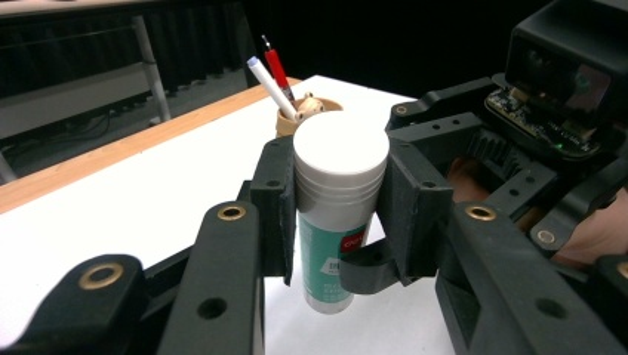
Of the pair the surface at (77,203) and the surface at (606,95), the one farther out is the surface at (77,203).
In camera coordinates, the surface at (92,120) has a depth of 201.9 cm.
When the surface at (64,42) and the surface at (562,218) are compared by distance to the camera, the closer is the surface at (562,218).
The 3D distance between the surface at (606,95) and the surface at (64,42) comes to 226.5 cm.
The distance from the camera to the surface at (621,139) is 12.5 cm.
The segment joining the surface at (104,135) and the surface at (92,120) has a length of 25.5 cm.
